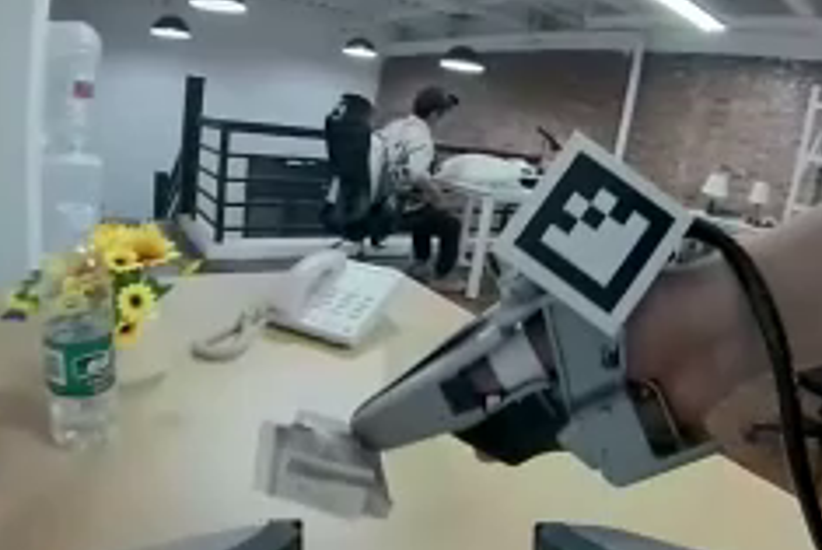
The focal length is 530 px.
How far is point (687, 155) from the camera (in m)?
4.64
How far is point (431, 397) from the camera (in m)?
0.25
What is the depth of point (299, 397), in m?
0.61
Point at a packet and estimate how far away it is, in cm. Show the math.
Position in the image: (327, 467)
Edge pixels: (261, 447), (385, 483)
Size in pixels = sqrt((385 - 261)**2 + (483 - 447)**2) = 129 px
Physical size ~ 6.7 cm
Depth = focal length * physical size / size in pixels = 530 * 6.7 / 129 = 27.5 cm
